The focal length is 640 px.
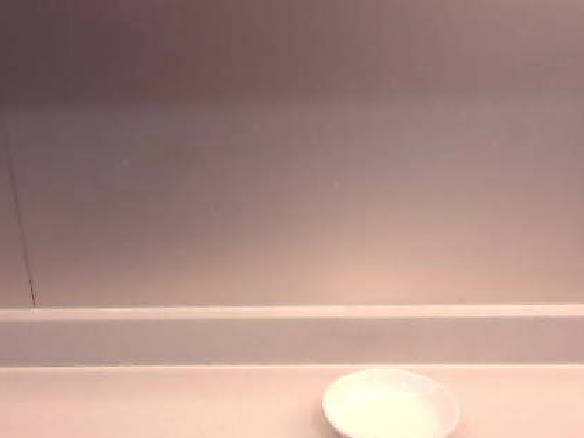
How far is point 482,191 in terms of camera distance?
544 mm

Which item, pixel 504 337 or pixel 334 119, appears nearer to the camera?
pixel 334 119

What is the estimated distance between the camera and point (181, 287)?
22.52 inches

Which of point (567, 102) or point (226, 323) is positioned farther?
point (226, 323)

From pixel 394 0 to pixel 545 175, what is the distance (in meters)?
0.191

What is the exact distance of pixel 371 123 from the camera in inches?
20.75

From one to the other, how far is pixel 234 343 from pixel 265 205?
130 mm

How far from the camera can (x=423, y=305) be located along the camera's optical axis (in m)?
0.574

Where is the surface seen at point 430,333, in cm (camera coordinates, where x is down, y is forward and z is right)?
(10.2, 56.5, 12.4)

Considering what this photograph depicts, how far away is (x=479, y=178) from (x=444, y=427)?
0.682ft

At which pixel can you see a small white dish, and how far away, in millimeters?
[392,412], 495 millimeters

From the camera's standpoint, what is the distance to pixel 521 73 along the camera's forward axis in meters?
0.515

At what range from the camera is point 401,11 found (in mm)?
501

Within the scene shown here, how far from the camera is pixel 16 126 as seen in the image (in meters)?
0.528

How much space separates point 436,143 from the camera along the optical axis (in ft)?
1.745

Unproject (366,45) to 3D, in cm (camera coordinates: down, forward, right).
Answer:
(-13.5, 50.9, 5.8)

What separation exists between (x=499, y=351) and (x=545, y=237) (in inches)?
4.30
